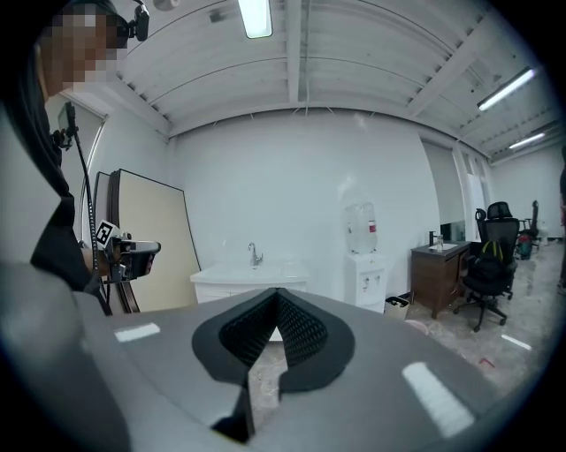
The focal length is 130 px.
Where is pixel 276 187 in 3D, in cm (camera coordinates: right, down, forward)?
(-3.2, -40.4, 152.9)

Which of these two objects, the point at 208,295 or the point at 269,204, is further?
the point at 269,204

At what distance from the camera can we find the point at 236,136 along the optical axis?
160.8 cm

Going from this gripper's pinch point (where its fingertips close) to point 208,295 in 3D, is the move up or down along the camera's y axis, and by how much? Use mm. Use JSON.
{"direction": "down", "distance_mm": 617}

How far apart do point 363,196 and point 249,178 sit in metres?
1.407

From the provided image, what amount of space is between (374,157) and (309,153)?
0.894 metres

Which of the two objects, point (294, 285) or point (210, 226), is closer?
point (294, 285)

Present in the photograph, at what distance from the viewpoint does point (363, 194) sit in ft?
4.740

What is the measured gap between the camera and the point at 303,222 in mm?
1487

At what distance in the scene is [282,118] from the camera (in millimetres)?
1572

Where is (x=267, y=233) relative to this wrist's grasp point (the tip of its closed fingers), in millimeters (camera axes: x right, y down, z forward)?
(-125, 79, 1407)

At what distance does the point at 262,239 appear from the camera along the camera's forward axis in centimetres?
151.5

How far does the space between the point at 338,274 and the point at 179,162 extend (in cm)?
269.1

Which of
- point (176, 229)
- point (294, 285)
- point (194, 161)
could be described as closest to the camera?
point (294, 285)

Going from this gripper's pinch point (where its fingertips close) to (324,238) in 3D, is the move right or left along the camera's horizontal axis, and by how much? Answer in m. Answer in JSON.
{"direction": "right", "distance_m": 0.518}

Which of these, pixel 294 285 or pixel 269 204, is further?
pixel 269 204

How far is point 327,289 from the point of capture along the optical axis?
142.7 centimetres

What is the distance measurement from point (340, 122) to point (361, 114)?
44.0 cm

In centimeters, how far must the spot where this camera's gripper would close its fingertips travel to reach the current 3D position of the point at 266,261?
145.8

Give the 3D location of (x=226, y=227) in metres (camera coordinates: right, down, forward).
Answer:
(-0.633, 0.065, 1.556)

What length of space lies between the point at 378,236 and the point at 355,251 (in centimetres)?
57.7

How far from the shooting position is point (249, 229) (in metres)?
1.532

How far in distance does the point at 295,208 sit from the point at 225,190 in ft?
2.925

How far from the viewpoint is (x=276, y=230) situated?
1.507 metres

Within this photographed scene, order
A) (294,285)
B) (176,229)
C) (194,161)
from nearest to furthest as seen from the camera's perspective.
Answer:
(294,285) < (176,229) < (194,161)

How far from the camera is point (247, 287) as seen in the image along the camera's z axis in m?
1.013

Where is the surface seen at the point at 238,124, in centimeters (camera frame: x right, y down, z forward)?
(-58.2, -139.3, 161.7)
